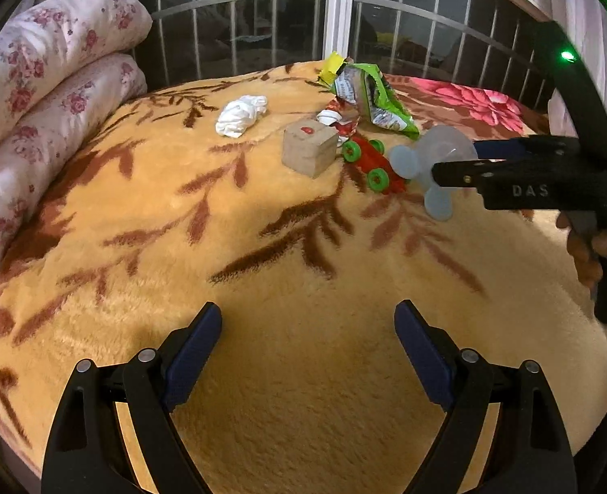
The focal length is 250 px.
Q1. Guess how far the spot at pixel (150,109) is from the lens. Answer in cm. Reply in plain English.
A1. Its depth is about 30.6 centimeters.

Q2. If you stretched a string from the spot at pixel (257,30) straight to the spot at pixel (358,318), how long would it be (cm)? Reply in plain English.
A2. About 70.0 centimeters apart.

Q3. Depth comparison between the spot at pixel (257,30) and the spot at pixel (255,220): which is farther? Reply in plain English.
A3. The spot at pixel (257,30).

Q4. From the camera, how far is the spot at pixel (265,193) (cm)? Reply in plain English.
A4. Estimated at 18.9 centimeters.

